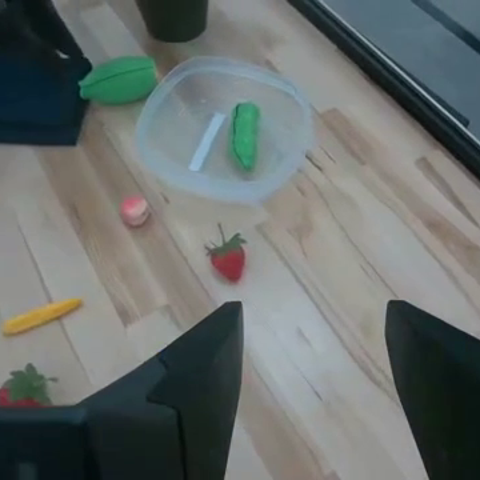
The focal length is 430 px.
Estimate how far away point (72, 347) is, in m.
0.375
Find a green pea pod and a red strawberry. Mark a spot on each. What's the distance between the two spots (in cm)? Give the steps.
Green pea pod: at (244, 114), depth: about 47.3 cm
Red strawberry: at (227, 255), depth: about 39.8 cm
Difference across the image: about 15.3 cm
Depth difference = 47.3 - 39.8 = 7.5 cm
Straight-line distance = sqrt(difference across the image^2 + depth difference^2) = sqrt(15.3^2 + 7.5^2) = 17.0 cm
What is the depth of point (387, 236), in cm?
44.8
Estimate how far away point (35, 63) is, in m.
0.416
